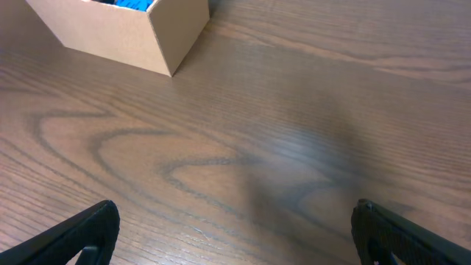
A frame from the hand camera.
| the small carton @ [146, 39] lateral displacement from the fingertips | left by 105 mm |
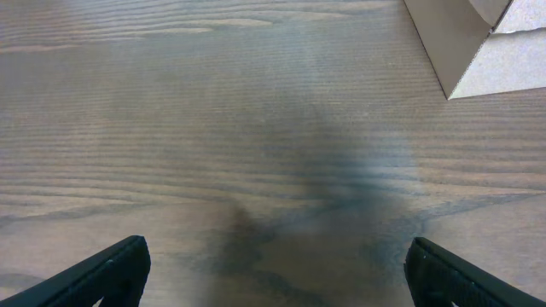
| the small carton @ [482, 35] lateral displacement from the fingertips | right by 119 mm |
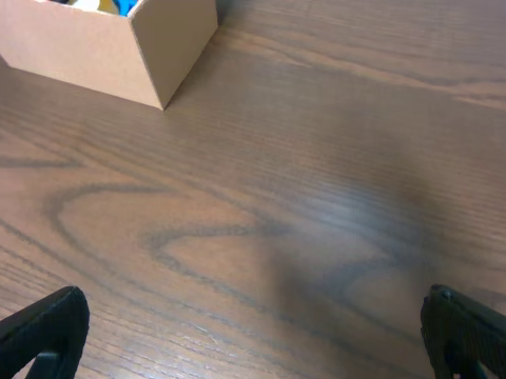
| the small carton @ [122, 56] lateral displacement from the fingertips | left by 109 mm |
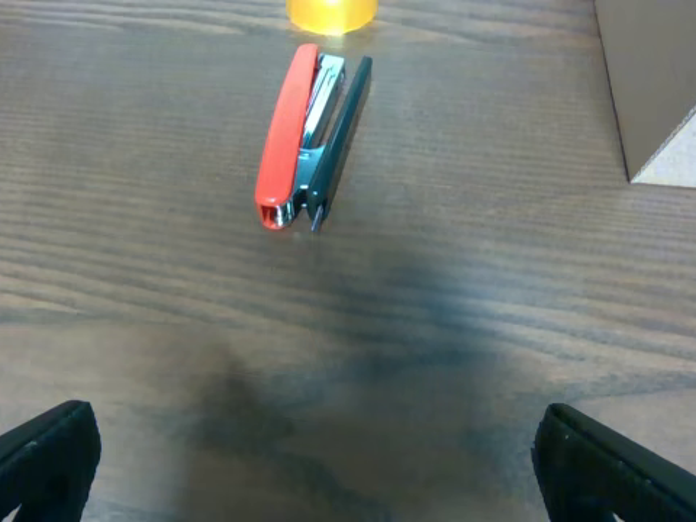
| the stapler lateral displacement from the fingertips | left by 5 mm |
